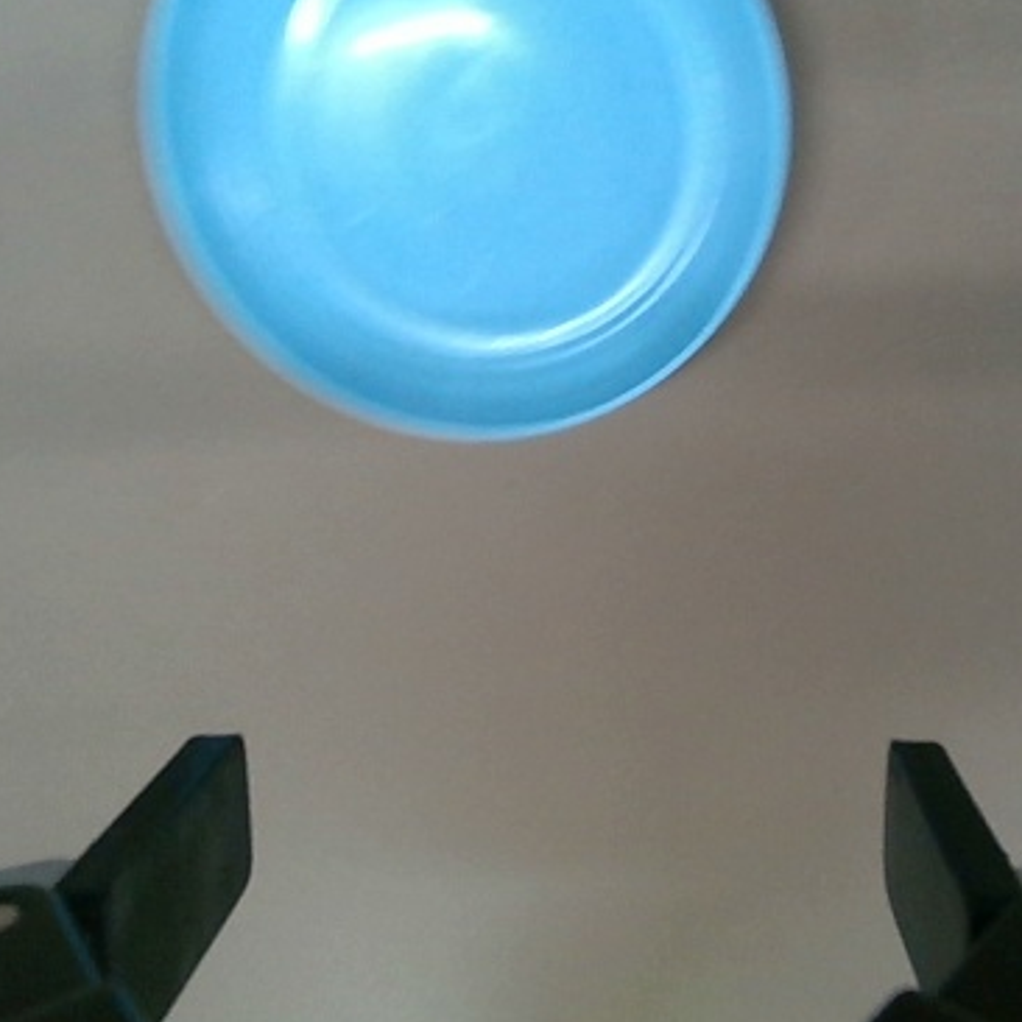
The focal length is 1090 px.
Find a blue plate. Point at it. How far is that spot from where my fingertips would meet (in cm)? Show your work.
Where the fingertips would meet: at (566, 800), depth ≈ 16.4 cm
Blue plate: at (467, 73), depth ≈ 34.8 cm
Forward = object depth - fingertip depth = 34.8 - 16.4 = 18.4 cm
Right of the fingertips ≈ -4.3 cm
Down from the fingertips ≈ -16.5 cm
Distance = √(forward² + right² + down²) = √(18.4² + (-4.3)² + (-16.5)²) = 25.1 cm
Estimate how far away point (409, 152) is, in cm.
35.7
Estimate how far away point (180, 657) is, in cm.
43.3
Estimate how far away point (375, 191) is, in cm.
36.2
